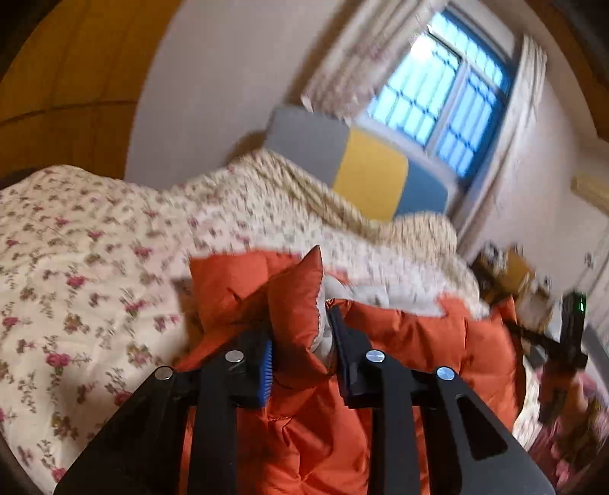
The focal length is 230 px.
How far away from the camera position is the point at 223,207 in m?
0.579

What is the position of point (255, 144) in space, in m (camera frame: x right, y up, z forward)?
(-0.289, 0.647, 1.247)

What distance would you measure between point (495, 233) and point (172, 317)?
8.013 feet

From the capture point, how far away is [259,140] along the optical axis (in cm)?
123.6

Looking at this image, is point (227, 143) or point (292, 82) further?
point (227, 143)

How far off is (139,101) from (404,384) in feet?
5.810

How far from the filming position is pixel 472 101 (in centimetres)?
124.6

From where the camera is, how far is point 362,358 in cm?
7.8

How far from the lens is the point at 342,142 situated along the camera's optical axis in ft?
3.371

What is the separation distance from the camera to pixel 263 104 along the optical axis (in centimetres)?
112.6

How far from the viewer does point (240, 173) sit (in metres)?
0.785

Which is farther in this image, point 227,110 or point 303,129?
point 227,110

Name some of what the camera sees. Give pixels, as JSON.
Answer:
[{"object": "orange padded jacket", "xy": [411, 335]}]

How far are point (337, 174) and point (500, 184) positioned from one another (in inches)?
48.55

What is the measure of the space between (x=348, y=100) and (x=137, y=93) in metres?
1.301

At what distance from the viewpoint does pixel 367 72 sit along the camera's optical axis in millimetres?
914

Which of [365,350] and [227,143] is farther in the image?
[227,143]

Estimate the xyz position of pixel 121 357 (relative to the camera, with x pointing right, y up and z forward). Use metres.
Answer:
(-0.181, -0.101, 0.163)
